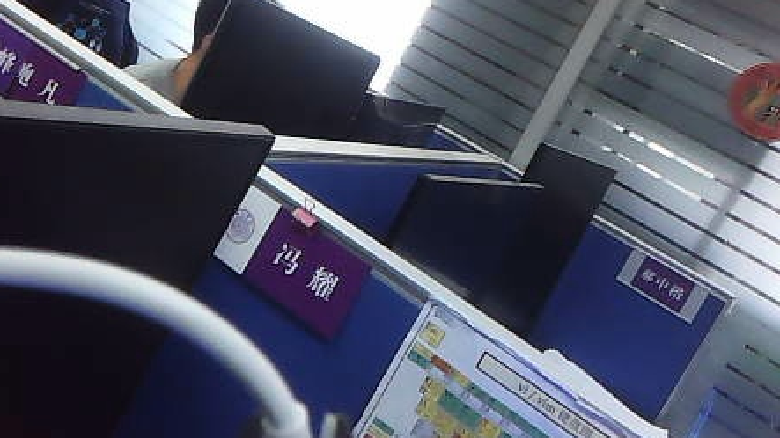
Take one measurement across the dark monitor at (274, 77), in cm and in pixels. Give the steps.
Real size ≈ 27.5 cm
Edge pixels: (209, 47), (353, 114)
Apparent size = sqrt((353 - 209)^2 + (114 - 47)^2) = 159 px
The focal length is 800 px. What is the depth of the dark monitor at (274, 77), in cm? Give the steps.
Distance from the camera = focal length * real size / apparent size = 800 * 27.5 / 159 = 138.4 cm
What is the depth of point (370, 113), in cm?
155.9
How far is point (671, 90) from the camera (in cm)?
182.3
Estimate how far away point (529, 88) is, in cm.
194.3
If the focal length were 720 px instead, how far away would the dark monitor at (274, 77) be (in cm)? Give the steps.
Distance from the camera = focal length * real size / apparent size = 720 * 27.5 / 159 = 124.5 cm
